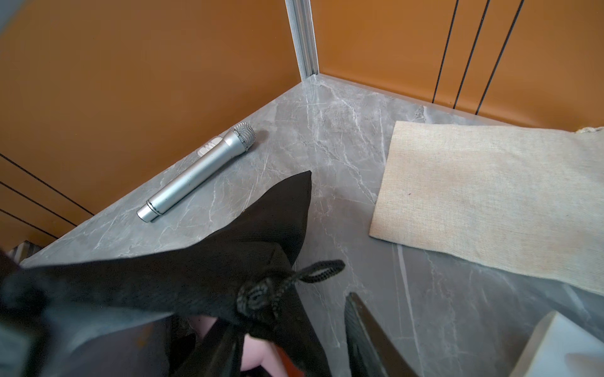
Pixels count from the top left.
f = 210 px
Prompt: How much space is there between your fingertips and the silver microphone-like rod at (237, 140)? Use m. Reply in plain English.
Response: That's about 0.33 m.

